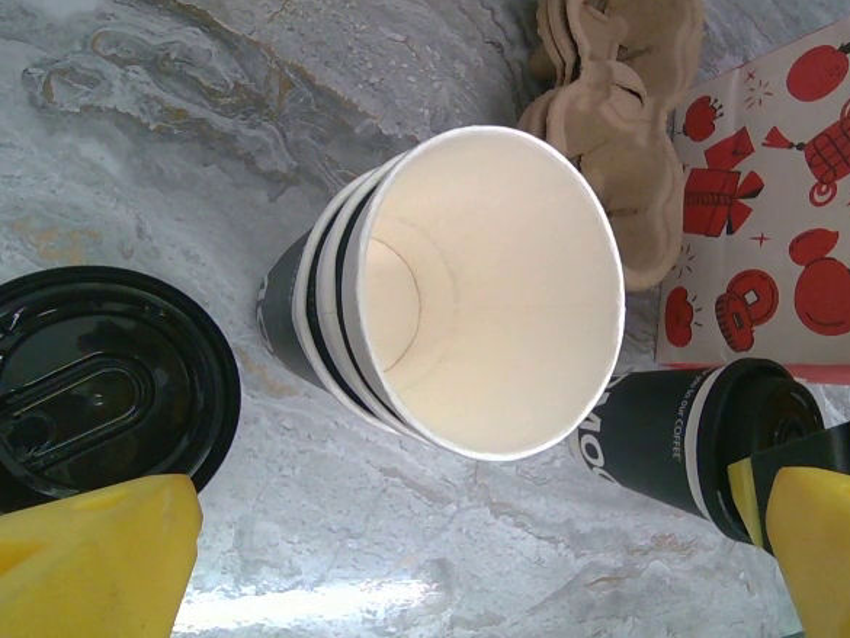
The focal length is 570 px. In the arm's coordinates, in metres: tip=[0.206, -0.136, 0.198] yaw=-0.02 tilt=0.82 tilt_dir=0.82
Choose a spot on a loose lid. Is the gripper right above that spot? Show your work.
Loose lid: at (103, 391)
Where the gripper would land: (230, 417)
Error right in the image ~ -0.048 m
Error up in the image ~ 0.013 m
Image right, in the arm's axes = (cos(yaw), sin(yaw)) = (cos(-0.02), sin(-0.02)) = (1.000, -0.020)
Image up, in the arm's axes = (-sin(yaw), cos(yaw)) = (0.020, 1.000)
Move = error right * image right + error up * image up = -0.048 * (1.000, -0.020) + 0.013 * (0.020, 1.000) = (-0.048, 0.014) m
New position = tip + move = (0.206, -0.136) + (-0.048, 0.014) = (0.158, -0.122) m
Distance to move = sqrt((-0.048)**2 + 0.014**2) = 0.050 m
Lined up (within 0.02 m)? 0.050 >= 0.02, so no
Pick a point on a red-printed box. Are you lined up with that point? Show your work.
Red-printed box: at (814, 215)
Where the gripper would land: (230, 417)
Error right in the image ~ 0.281 m
Error up in the image ~ 0.106 m
Image right, in the arm's axes = (cos(yaw), sin(yaw)) = (cos(-0.02), sin(-0.02)) = (1.000, -0.020)
Image up, in the arm's axes = (-sin(yaw), cos(yaw)) = (0.020, 1.000)
Move = error right * image right + error up * image up = 0.281 * (1.000, -0.020) + 0.106 * (0.020, 1.000) = (0.283, 0.100) m
New position = tip + move = (0.206, -0.136) + (0.283, 0.100) = (0.489, -0.036) m
Distance to move = sqrt(0.283**2 + 0.100**2) = 0.300 m
Lined up (within 0.02 m)? 0.300 >= 0.02, so no
